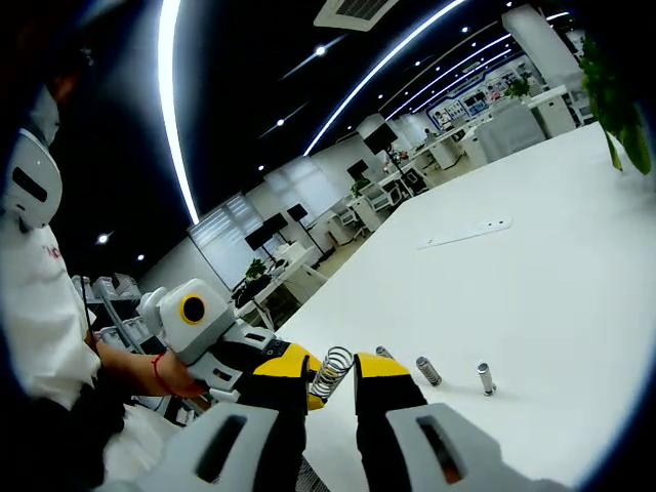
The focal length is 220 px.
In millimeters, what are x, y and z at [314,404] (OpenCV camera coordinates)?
(-11, 95, 113)

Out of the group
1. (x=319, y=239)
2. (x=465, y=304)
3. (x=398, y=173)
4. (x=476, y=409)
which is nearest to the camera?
(x=476, y=409)

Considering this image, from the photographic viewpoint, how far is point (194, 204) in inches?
127.39

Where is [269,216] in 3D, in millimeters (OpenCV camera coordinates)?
(-1517, -890, 4984)

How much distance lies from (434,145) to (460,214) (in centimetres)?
493.2

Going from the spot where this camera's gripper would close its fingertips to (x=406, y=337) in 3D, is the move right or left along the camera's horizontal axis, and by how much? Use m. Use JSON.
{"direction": "right", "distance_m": 0.128}

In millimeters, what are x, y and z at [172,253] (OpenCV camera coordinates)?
(-3555, -4, 3864)

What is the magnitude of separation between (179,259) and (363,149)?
5.793m

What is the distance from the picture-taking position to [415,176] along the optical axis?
13.008ft

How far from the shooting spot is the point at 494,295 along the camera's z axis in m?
0.270

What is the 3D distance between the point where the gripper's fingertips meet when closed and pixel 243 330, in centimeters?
11.8

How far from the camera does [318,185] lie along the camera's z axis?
559.8 cm

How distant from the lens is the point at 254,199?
16.105 ft

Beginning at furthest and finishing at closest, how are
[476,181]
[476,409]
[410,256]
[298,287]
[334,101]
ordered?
1. [334,101]
2. [298,287]
3. [476,181]
4. [410,256]
5. [476,409]

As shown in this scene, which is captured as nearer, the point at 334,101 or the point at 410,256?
the point at 410,256

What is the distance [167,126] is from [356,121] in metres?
5.271

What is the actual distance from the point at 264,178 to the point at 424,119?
5438 millimetres

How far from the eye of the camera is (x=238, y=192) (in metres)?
4.773

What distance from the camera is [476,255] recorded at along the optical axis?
38.7cm

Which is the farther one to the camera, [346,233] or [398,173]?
[346,233]

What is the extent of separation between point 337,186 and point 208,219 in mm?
3500

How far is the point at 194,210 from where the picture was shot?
3.328 m

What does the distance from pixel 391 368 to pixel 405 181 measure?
3945mm

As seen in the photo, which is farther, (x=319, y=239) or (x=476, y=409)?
(x=319, y=239)

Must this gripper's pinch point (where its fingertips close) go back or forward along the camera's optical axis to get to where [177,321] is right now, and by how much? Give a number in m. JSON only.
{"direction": "forward", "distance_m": 0.023}

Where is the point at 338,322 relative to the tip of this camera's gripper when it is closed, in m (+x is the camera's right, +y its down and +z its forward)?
(0.014, 0.125, 0.441)

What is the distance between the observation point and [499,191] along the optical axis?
507 mm
